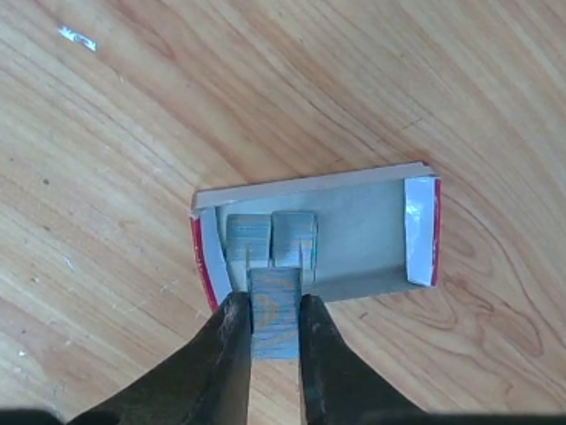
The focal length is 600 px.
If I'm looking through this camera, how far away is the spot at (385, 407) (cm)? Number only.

7.9

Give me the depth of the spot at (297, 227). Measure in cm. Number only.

16.3

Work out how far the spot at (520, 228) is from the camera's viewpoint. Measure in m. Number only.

0.182

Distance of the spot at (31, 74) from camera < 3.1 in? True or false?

false

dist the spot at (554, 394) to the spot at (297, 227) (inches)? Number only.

5.2

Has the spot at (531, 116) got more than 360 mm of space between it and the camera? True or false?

false

